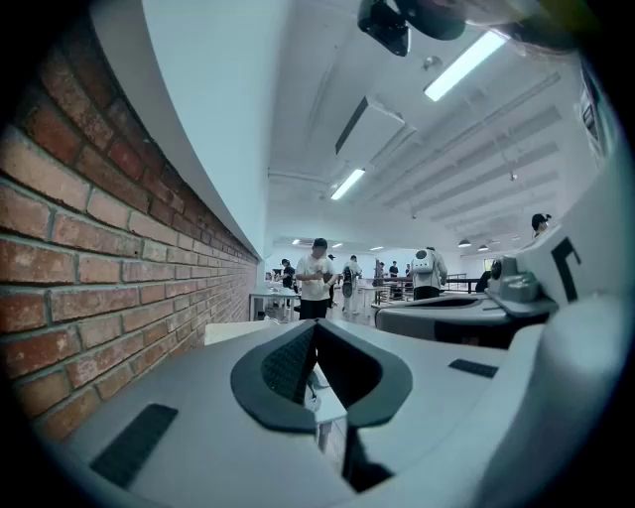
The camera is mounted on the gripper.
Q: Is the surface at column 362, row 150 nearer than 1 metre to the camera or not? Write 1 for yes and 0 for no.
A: 0
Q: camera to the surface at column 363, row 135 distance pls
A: About 1.49 metres
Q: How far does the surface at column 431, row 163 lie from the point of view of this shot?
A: About 2.41 metres
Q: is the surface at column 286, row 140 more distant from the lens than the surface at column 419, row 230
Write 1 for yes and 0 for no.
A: 0
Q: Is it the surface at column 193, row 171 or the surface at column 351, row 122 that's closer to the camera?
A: The surface at column 193, row 171
